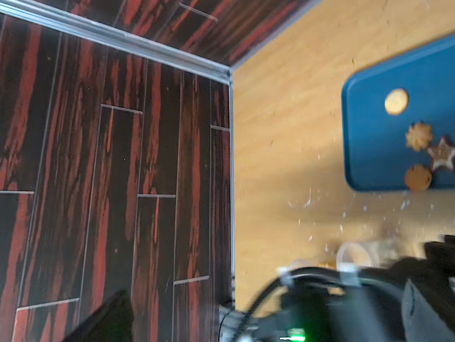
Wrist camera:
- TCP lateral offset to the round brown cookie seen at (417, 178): Right 23.7 cm
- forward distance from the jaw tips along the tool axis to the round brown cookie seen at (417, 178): 32.3 cm
